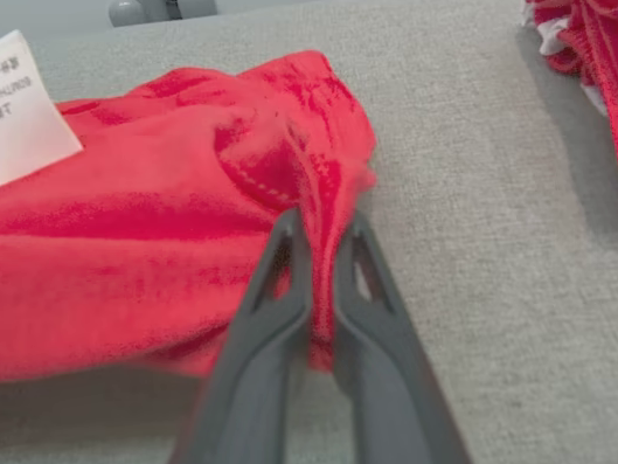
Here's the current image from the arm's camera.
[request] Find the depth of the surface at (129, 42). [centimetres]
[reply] About 33.1 centimetres.
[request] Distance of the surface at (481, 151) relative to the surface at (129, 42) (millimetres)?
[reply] About 220 millimetres.
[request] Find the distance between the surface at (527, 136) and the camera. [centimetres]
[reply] About 22.2 centimetres.
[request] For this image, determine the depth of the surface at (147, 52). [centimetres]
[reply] About 31.6 centimetres.
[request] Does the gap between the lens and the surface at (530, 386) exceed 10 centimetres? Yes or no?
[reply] Yes.
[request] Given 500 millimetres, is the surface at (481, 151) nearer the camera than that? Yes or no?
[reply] Yes.
